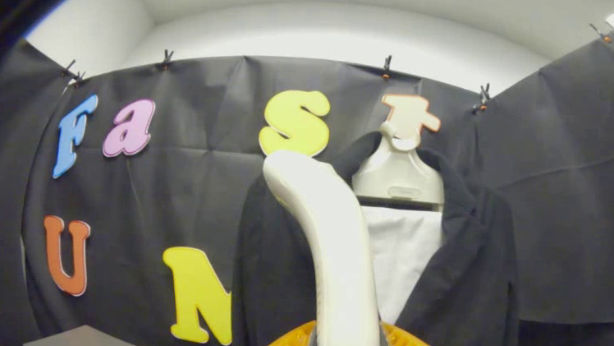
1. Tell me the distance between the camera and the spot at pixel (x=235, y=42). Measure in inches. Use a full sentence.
The z-distance from the camera to the spot at pixel (x=235, y=42) is 32.5in.
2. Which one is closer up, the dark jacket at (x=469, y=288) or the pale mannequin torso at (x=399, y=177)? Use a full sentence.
Between the dark jacket at (x=469, y=288) and the pale mannequin torso at (x=399, y=177), the one that comes first in depth is the dark jacket.
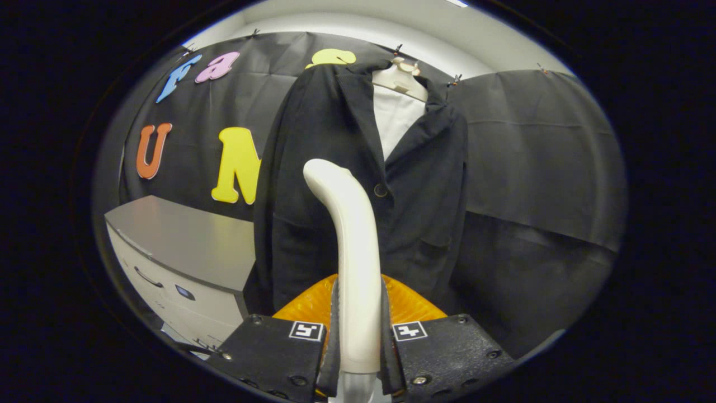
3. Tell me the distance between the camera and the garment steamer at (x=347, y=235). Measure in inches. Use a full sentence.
The z-distance from the camera to the garment steamer at (x=347, y=235) is 4.7in.
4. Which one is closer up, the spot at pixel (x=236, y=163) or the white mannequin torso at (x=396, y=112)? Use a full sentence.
Between the spot at pixel (x=236, y=163) and the white mannequin torso at (x=396, y=112), the one that comes first in depth is the white mannequin torso at (x=396, y=112).
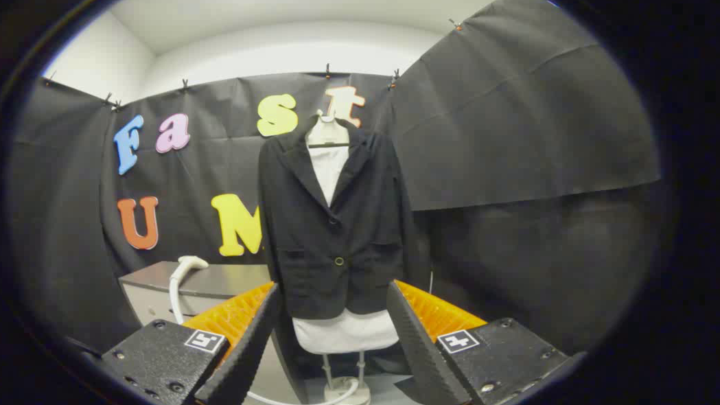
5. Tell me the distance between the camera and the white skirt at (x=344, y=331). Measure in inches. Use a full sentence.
The z-distance from the camera to the white skirt at (x=344, y=331) is 20.0in.
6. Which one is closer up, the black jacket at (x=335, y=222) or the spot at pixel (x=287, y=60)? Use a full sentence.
Between the black jacket at (x=335, y=222) and the spot at pixel (x=287, y=60), the one that comes first in depth is the black jacket at (x=335, y=222).
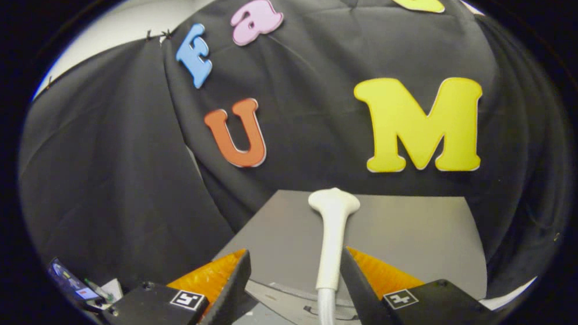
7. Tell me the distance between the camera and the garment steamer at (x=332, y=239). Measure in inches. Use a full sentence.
The z-distance from the camera to the garment steamer at (x=332, y=239) is 10.4in.
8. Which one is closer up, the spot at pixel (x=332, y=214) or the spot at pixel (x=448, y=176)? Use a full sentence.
Between the spot at pixel (x=332, y=214) and the spot at pixel (x=448, y=176), the one that comes first in depth is the spot at pixel (x=332, y=214).
